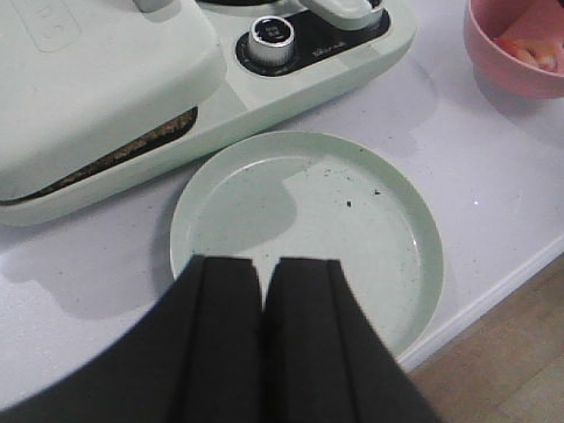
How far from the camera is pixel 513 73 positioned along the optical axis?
0.45 m

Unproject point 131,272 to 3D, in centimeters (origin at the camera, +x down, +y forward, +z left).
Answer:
(4.0, 38.2, 10.0)

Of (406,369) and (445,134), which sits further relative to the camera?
(445,134)

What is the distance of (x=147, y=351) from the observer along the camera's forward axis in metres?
0.08

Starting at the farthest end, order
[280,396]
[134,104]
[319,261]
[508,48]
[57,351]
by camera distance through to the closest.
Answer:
[508,48] > [57,351] > [134,104] > [319,261] > [280,396]

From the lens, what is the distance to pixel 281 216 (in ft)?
1.35

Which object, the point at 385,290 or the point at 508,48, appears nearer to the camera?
the point at 385,290

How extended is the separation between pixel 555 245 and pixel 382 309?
0.490 ft

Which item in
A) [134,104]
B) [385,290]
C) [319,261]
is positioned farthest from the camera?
[385,290]

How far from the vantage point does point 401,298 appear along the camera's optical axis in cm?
39.3

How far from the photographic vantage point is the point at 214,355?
8.7cm

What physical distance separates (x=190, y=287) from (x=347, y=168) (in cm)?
34.5

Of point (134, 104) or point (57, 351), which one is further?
point (57, 351)

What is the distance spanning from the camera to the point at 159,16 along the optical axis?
1.079 ft

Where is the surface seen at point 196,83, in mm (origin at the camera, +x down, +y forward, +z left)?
(-75, 330, 50)

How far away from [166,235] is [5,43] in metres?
0.16

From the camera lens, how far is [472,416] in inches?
45.48

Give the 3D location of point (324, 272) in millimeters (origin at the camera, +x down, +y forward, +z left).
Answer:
(12, 113, -8)

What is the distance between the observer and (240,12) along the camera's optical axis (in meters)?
0.43

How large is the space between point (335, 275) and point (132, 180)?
28.3cm

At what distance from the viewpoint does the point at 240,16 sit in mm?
431

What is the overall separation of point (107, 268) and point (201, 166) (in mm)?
101

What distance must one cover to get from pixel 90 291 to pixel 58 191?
0.07 m
